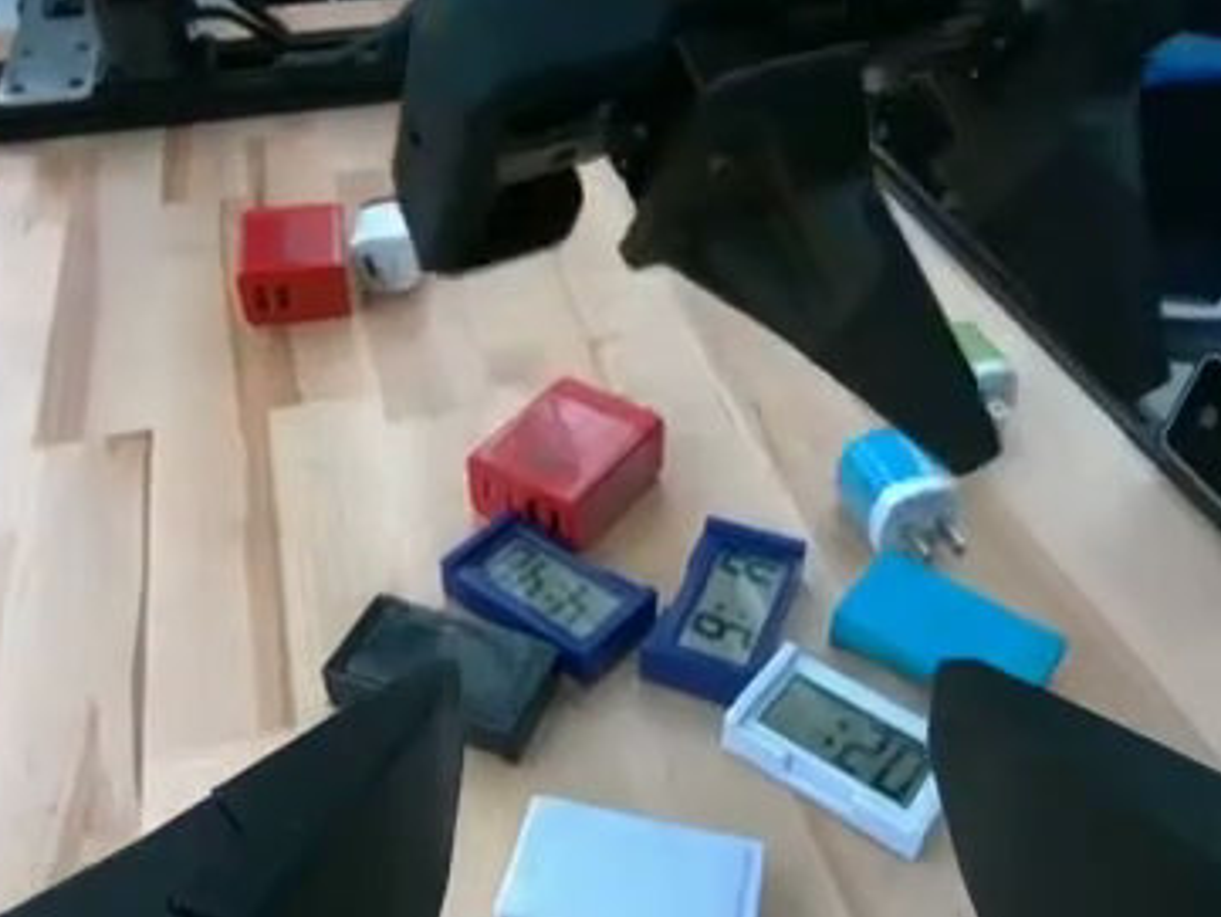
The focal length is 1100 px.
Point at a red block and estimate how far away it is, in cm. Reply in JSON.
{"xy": [566, 465], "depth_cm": 36.5}
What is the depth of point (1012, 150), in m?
0.228
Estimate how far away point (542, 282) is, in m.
0.500
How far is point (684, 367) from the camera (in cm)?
45.2
